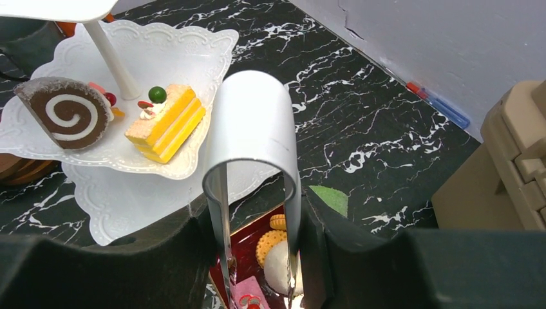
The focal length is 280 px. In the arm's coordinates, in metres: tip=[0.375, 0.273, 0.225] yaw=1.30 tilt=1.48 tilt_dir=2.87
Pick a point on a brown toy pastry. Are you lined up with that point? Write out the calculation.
Brown toy pastry: at (67, 105)
Where the gripper would land if lowered straight down: (264, 269)
Gap right in the picture ≈ -0.154 m
Gap up in the picture ≈ 0.090 m
Picture right, in the arm's axes = (cos(yaw), sin(yaw)) = (cos(1.30), sin(1.30)) = (0.267, 0.964)
Picture up, in the arm's axes = (-sin(yaw), cos(yaw)) = (-0.964, 0.267)
Move = gap right × picture right + gap up × picture up = -0.154 × (0.267, 0.964) + 0.090 × (-0.964, 0.267) = (-0.128, -0.124) m
New position = tip + move = (0.375, 0.273) + (-0.128, -0.124) = (0.247, 0.149) m
Distance to move = √((-0.128)² + (-0.124)²) = 0.178 m
Lined up (within 0.02 m)? 0.178 ≥ 0.02, so no
